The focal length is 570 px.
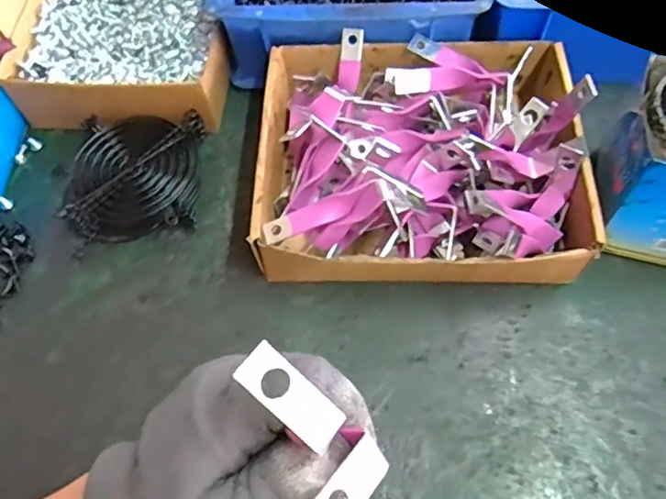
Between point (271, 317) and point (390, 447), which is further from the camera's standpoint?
point (271, 317)

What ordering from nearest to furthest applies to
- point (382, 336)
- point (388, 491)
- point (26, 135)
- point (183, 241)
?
1. point (388, 491)
2. point (382, 336)
3. point (183, 241)
4. point (26, 135)

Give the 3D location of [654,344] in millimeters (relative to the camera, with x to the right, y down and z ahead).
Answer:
(208, 61, 372)

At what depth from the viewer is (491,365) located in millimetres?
366

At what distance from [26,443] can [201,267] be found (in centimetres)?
15.5

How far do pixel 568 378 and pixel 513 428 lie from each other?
0.049 metres

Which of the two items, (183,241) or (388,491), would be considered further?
(183,241)

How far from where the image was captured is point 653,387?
35.9cm

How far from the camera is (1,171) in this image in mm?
439

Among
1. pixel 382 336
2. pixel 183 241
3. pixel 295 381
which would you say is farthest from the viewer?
pixel 183 241

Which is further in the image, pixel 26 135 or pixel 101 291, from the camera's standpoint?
pixel 26 135

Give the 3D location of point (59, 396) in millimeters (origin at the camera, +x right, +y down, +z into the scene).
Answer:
(-178, 96, 373)

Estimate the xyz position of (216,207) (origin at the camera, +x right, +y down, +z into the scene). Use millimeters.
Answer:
(-87, -31, 433)

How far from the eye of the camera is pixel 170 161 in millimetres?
420

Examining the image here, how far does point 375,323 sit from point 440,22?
0.724 ft

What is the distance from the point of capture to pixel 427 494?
334mm

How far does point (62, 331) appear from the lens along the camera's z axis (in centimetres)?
39.1

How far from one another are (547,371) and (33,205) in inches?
15.39

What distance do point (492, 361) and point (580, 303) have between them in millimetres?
75

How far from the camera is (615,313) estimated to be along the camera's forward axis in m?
0.382

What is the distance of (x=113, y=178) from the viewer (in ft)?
1.364

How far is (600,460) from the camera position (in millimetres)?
340
